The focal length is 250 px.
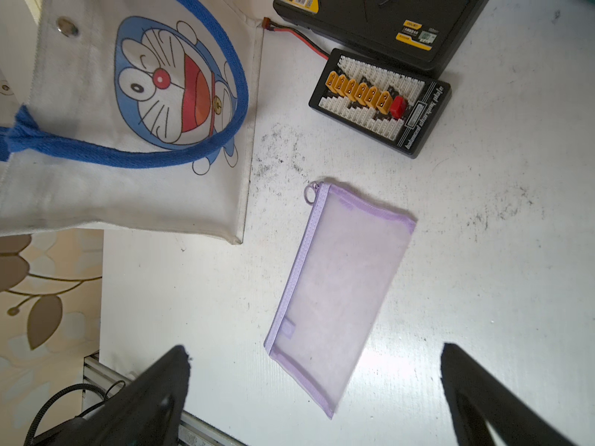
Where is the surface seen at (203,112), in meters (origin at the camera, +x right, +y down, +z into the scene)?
(-0.106, -0.118, 0.290)

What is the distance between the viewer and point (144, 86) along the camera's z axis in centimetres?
23.6

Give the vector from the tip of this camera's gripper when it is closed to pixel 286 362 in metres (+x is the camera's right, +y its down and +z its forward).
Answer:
(-0.018, 0.120, 0.233)

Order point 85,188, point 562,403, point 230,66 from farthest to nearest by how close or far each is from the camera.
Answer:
point 230,66, point 85,188, point 562,403

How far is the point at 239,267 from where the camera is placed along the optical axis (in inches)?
15.21

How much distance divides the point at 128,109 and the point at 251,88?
0.629ft

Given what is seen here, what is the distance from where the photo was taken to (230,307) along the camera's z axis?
0.394 metres

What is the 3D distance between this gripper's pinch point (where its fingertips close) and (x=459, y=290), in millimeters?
193

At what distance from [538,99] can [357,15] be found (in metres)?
0.190

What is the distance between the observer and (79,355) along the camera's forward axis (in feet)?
2.310

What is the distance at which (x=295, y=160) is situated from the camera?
1.101 feet

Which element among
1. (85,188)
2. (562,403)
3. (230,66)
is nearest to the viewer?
(562,403)

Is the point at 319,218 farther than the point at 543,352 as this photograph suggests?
Yes

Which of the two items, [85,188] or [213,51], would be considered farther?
[213,51]

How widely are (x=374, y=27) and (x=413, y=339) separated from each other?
0.299m

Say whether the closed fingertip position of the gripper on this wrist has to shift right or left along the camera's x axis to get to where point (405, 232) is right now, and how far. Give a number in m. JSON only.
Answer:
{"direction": "right", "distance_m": 0.106}

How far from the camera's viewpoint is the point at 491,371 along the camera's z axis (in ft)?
0.686

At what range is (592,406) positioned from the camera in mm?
175

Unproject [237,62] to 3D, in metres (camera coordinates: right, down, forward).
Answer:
(-0.067, -0.171, 0.286)

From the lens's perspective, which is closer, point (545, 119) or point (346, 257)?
point (545, 119)

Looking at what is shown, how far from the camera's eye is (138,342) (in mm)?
556

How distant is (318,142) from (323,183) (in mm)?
54

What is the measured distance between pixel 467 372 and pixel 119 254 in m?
0.728

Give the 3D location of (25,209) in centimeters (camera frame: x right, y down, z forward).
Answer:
(-21.8, -1.0, 21.2)

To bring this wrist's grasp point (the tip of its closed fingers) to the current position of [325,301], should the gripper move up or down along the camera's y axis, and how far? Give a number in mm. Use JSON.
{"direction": "down", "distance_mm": 39}

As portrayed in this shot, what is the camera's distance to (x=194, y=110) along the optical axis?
0.917 ft

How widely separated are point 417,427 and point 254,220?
29.3 cm
